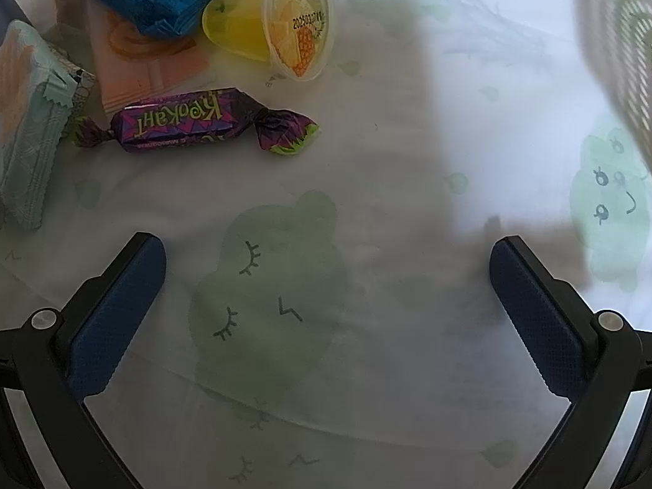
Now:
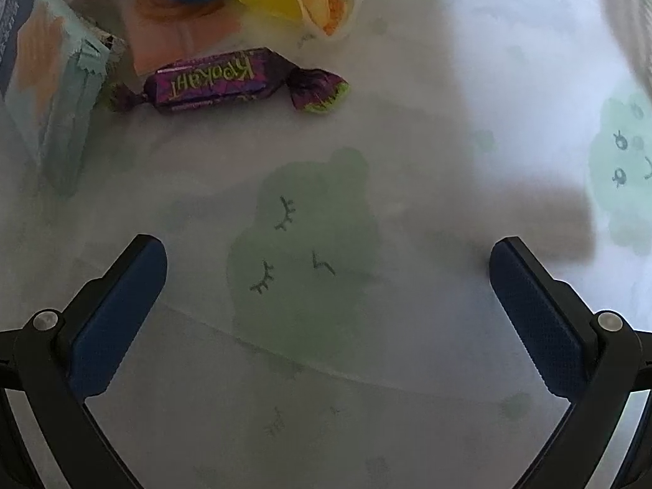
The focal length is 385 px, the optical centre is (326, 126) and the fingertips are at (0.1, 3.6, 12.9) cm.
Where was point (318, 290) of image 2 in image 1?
[285, 337]
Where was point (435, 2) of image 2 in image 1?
[408, 43]
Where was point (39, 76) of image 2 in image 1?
[7, 104]
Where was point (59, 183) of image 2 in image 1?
[22, 215]
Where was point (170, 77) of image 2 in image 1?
[136, 114]
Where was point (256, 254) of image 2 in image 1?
[220, 299]
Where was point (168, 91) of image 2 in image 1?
[134, 128]
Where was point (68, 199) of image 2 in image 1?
[31, 232]
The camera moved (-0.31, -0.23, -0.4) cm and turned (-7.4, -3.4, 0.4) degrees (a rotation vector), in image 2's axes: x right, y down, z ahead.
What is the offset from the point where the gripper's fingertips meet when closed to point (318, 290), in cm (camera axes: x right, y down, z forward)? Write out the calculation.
Same point in image 1: (285, 337)
Lens distortion: too large to triangulate
Depth ~ 11.1 cm
Right of the camera ~ -0.2 cm
Down from the camera ~ 5.1 cm
Offset = (right, down, depth) - fingertips = (-0.2, 5.1, 11.1) - (0.1, 3.6, 12.9) = (-0.3, 1.5, -1.8) cm
Is that point where the fingertips would close? yes
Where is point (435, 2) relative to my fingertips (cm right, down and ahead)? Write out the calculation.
Same point in image 1: (408, 43)
Lens distortion: too large to triangulate
Depth ~ 14.6 cm
Right of the camera ~ 4.4 cm
Down from the camera ~ -5.0 cm
Offset = (right, down, depth) - fingertips = (4.4, -5.0, 14.6) - (0.1, 3.6, 12.9) = (4.3, -8.6, 1.7) cm
Is that point where the fingertips would close? no
